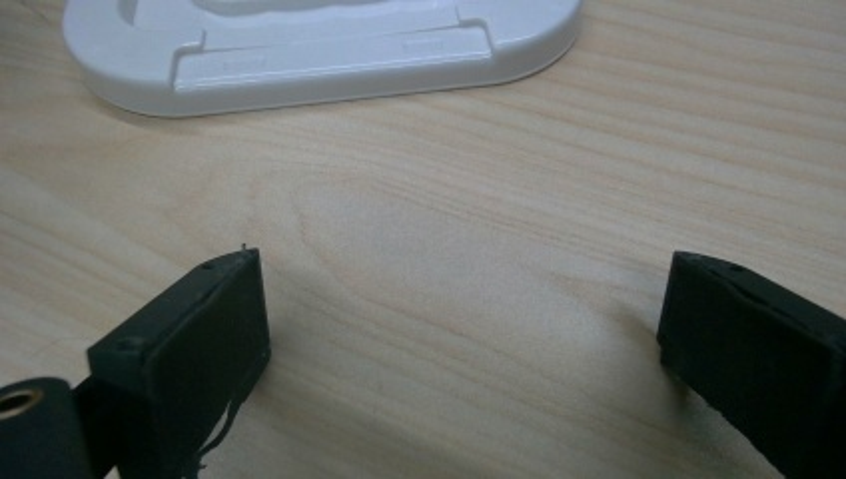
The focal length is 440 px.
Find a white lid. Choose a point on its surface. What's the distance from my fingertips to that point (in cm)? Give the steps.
Where the fingertips would meet: pixel (456, 264), depth ≈ 11.2 cm
White lid: pixel (180, 56), depth ≈ 12.8 cm
Forward = object depth - fingertip depth = 12.8 - 11.2 = 1.6 cm
Right of the fingertips ≈ -8.1 cm
Down from the fingertips ≈ -6.1 cm
Distance = √(forward² + right² + down²) = √(1.6² + (-8.1)² + (-6.1)²) = 10.3 cm
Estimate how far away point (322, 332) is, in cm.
9.9
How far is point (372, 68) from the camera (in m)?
0.126
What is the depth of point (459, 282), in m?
0.105
